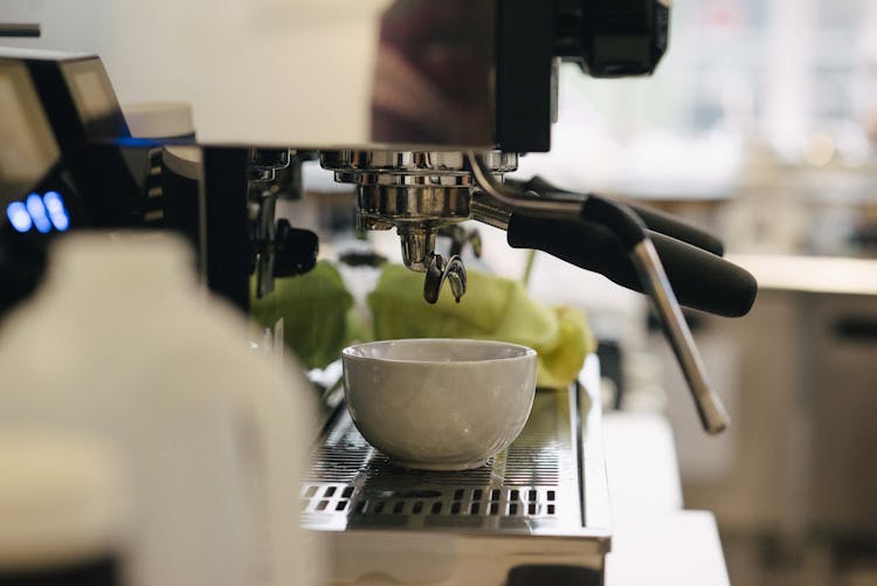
Does the black rubber grip seen at (615, 263) measure wider than 70 millimetres across? Answer yes or no.
Answer: no
Report the depth value at the cup rim. A rough figure will do.
Answer: I'd estimate 1118 millimetres.
What is the maximum extent of the black rubber grip seen at (615, 263)? A rough figure will do.
Answer: Estimated 138 millimetres.
Please estimate the real-world length of the cup rim, taking its longest visible dimension. A rough figure will do.
Answer: 115 millimetres.
what is distance of the metal drip tray to the camera
A rough figure will do.
Answer: Roughly 984 millimetres from the viewpoint.
